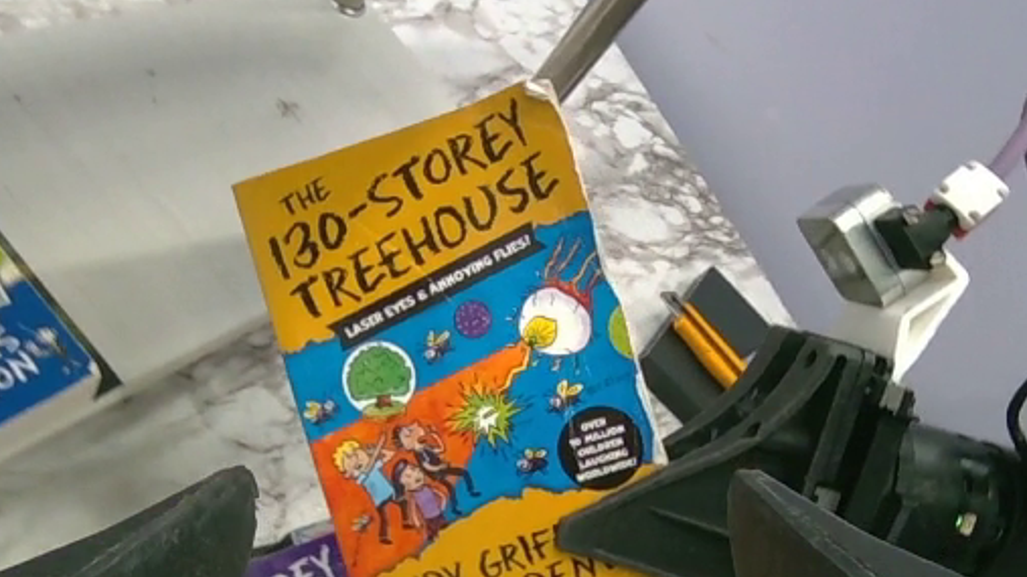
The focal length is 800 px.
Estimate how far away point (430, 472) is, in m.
0.301
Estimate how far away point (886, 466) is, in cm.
27.3
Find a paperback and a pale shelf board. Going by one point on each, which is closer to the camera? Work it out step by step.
Paperback: pixel (446, 312), depth ≈ 29.9 cm
Pale shelf board: pixel (104, 136), depth ≈ 41.3 cm
Compare the depths: 29.9 < 41.3
Closer to the camera: paperback
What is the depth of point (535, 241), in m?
0.293
